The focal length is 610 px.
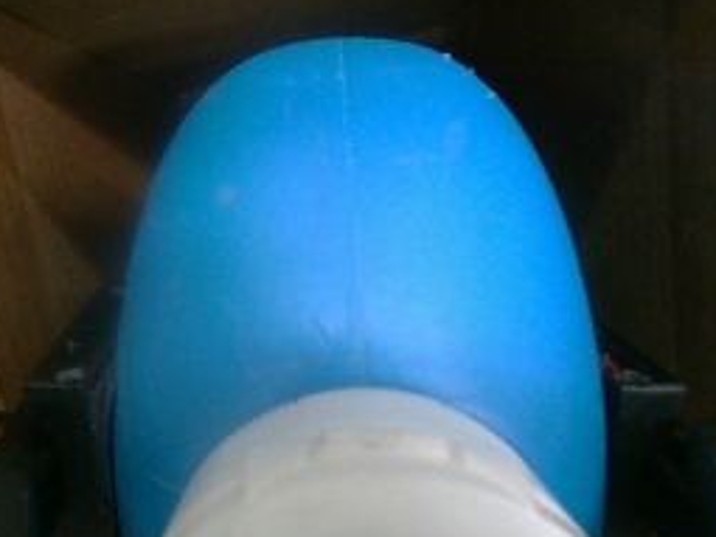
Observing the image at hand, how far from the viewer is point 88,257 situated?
0.090 m

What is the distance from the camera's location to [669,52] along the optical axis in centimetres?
8.4

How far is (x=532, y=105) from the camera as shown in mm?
122

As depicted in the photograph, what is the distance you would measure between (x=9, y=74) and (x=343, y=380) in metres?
0.067

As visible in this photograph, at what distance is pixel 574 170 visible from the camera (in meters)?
0.113

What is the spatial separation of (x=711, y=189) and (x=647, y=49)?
0.022 metres

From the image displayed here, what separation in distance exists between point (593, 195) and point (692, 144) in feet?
0.083

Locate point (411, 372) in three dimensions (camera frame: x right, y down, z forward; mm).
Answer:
(5, 10, 60)

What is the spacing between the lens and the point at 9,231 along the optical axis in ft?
0.252

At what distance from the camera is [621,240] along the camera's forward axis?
102mm

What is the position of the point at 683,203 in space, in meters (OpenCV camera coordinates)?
(0.042, -0.008, 0.086)

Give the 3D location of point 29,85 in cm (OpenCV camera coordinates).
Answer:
(-5.1, -2.8, 8.8)

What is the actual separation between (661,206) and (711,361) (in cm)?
2.5

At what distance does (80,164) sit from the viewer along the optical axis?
0.341 feet

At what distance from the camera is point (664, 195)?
9.0 cm

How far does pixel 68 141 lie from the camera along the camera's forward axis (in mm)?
101

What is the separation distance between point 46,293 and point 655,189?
84 millimetres
